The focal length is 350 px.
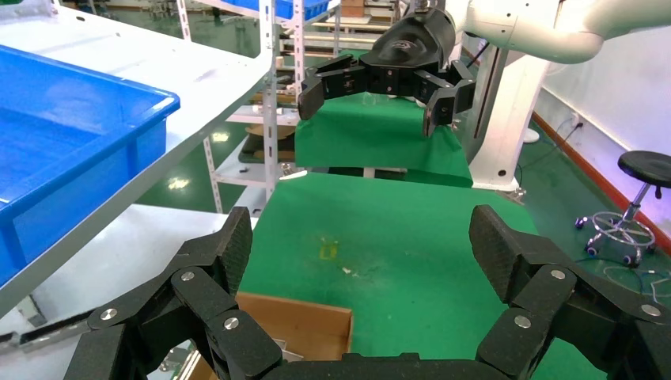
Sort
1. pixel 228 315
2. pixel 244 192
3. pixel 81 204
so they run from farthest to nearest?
1. pixel 244 192
2. pixel 81 204
3. pixel 228 315

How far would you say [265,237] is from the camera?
0.69 metres

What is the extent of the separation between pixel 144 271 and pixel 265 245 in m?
0.30

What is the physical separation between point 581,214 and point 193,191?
8.376ft

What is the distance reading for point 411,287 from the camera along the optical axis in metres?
0.60

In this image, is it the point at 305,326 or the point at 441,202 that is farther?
the point at 441,202

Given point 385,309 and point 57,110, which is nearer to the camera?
point 57,110

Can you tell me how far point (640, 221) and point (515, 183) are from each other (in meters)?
0.89

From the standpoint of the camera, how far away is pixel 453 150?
4.378 feet

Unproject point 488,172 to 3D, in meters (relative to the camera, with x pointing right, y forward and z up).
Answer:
(0.862, 1.948, 0.121)

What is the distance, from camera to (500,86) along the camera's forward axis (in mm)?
1702

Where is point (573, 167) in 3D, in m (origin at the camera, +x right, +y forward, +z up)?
(1.922, 2.773, 0.218)

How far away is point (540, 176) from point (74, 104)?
291.2 centimetres

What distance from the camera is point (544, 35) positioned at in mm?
493

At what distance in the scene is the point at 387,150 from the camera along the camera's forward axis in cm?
136.3

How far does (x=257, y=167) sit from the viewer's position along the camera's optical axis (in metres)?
1.81

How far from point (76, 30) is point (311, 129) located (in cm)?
79.7

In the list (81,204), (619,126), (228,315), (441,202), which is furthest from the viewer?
(619,126)

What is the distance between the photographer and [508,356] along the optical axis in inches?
2.98

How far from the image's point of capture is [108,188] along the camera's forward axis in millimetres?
296

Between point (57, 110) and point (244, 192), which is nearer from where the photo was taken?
point (57, 110)

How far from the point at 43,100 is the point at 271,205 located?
44.9 cm

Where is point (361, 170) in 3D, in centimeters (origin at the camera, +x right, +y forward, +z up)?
(11.1, 155.4, 10.7)
